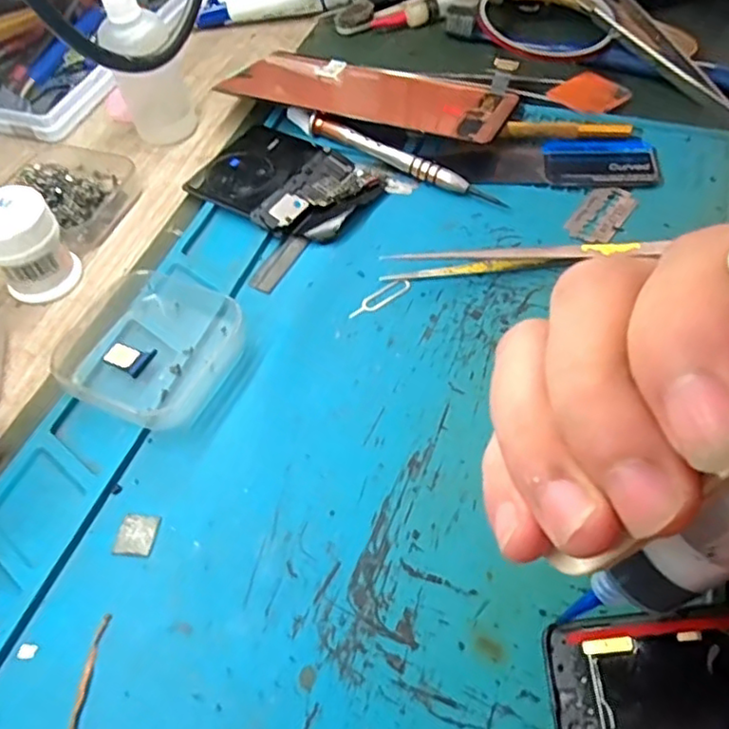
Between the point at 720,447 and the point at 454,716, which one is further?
the point at 454,716

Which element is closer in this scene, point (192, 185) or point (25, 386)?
point (25, 386)

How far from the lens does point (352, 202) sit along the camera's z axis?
31.0cm

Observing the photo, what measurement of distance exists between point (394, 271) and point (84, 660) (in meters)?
0.192

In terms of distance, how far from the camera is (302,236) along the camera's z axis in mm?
300

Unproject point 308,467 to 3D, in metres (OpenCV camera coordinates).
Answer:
(-0.021, 0.038, 0.232)

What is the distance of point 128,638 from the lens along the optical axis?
19.8 cm

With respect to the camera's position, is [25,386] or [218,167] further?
[218,167]

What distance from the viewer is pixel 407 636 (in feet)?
0.639

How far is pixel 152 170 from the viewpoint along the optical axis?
0.349 meters

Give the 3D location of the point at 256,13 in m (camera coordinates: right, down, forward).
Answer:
(-0.073, -0.239, 0.430)

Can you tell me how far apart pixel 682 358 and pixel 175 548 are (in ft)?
0.579

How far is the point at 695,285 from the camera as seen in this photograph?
3.93 inches

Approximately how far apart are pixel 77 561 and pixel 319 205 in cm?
18.9

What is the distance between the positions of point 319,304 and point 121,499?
11.4 cm

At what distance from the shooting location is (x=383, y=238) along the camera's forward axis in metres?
0.301

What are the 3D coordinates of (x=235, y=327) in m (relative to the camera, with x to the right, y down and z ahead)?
(-0.054, -0.016, 0.265)

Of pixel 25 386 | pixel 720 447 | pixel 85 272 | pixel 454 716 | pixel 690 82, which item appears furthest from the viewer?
pixel 690 82

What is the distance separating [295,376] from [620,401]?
0.168 m

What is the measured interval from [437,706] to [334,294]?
16.8 cm

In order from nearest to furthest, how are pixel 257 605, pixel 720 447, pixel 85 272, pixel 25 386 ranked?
pixel 720 447 < pixel 257 605 < pixel 25 386 < pixel 85 272

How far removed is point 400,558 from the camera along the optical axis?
0.209m

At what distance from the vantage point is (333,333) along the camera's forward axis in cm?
26.8
